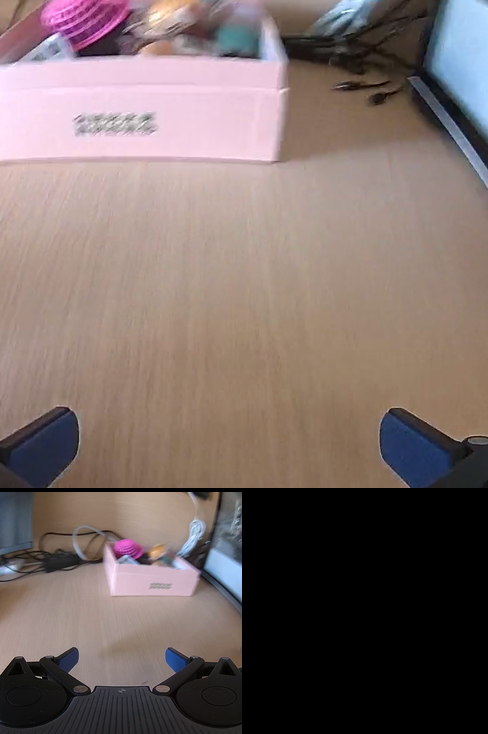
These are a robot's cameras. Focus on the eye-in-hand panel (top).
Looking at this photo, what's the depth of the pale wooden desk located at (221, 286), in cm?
Around 20.4 cm.
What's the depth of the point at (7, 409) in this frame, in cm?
Around 15.1 cm.
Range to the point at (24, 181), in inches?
Around 10.0 in.
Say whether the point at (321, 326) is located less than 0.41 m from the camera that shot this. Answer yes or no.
Yes.
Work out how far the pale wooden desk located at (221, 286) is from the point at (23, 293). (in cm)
Around 9.1 cm.
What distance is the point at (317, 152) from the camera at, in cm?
Around 29.8 cm.
